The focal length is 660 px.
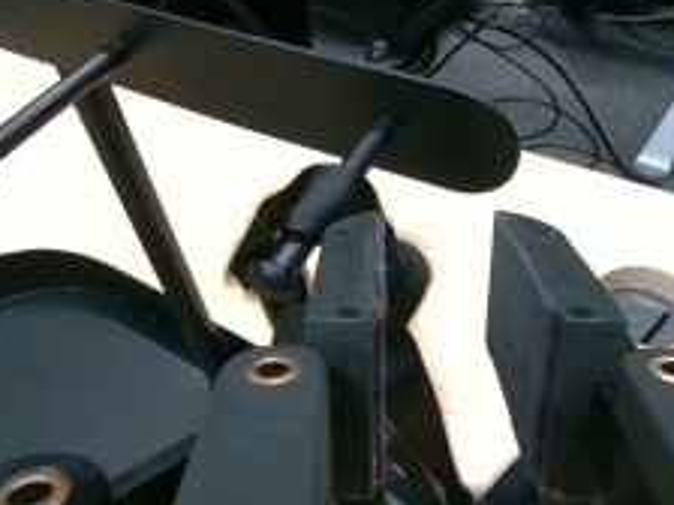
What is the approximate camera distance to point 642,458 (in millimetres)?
62

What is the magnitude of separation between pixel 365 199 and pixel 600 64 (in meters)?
1.697

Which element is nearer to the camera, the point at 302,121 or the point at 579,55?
the point at 302,121

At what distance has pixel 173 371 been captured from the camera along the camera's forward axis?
0.308 m

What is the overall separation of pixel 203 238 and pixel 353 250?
0.297m

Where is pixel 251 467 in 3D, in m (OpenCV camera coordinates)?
(-0.007, 0.019, 0.057)

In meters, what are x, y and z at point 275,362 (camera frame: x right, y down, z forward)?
(-0.007, 0.012, 0.073)

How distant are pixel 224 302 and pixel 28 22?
198mm

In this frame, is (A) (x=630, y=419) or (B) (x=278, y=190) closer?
(A) (x=630, y=419)

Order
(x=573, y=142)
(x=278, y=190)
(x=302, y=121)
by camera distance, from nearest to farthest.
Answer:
(x=302, y=121), (x=278, y=190), (x=573, y=142)

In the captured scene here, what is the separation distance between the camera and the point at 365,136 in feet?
0.390

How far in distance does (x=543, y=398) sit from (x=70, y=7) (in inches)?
5.17

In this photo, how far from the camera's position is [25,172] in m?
0.434

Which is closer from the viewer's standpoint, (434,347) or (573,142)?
(434,347)

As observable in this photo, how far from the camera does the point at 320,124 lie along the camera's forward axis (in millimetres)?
132

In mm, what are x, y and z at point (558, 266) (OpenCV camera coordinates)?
(29, 2, 85)

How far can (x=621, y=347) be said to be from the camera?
73mm

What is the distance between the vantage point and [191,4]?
56.69 inches

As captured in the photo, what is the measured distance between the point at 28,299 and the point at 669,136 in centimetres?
133.1

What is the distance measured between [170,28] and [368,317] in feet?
0.293

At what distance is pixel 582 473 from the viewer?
0.079m

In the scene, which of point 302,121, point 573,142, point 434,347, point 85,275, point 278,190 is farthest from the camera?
point 573,142

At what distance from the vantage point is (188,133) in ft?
1.457
